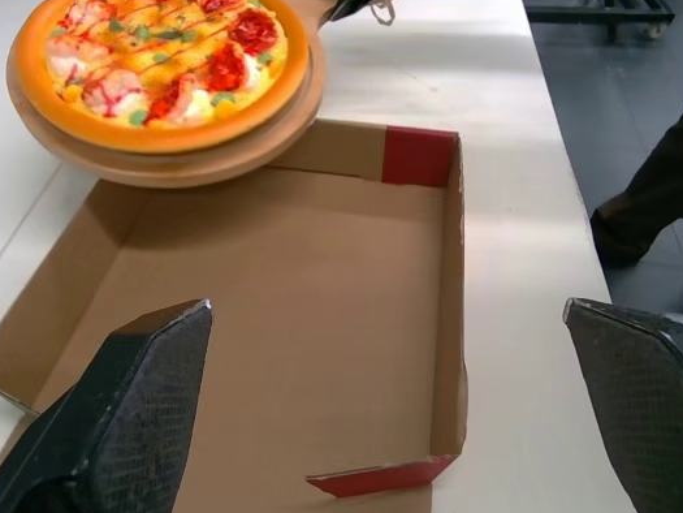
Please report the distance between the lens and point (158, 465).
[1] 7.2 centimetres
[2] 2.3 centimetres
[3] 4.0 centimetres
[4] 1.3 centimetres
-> [1]
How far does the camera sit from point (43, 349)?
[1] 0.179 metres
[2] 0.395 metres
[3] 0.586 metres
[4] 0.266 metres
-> [4]
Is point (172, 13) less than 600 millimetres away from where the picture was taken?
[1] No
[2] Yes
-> [2]
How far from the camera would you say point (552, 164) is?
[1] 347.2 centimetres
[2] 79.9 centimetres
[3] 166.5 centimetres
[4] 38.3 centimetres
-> [4]
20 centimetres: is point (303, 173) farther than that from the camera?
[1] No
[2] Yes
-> [2]
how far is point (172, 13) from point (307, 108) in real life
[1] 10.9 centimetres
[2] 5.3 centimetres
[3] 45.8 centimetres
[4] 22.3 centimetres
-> [1]
